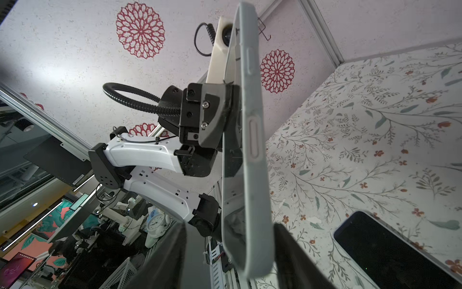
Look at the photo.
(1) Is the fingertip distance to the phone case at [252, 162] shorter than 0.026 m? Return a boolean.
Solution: false
